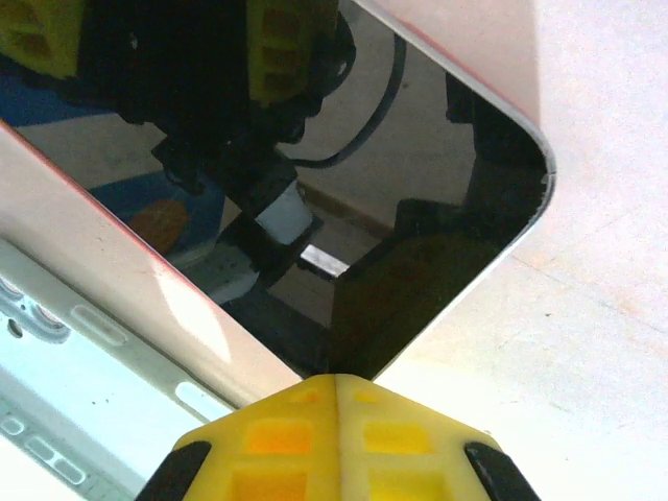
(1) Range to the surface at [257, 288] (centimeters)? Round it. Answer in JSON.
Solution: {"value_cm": 11}
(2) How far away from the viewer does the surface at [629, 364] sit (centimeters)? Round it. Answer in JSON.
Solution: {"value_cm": 9}
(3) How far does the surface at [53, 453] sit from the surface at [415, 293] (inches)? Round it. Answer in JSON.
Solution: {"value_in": 6}
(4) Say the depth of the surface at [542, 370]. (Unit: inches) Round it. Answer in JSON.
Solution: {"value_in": 4}
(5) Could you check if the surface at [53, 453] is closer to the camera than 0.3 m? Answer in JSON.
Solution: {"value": true}
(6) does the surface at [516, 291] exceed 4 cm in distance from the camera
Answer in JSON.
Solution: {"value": true}
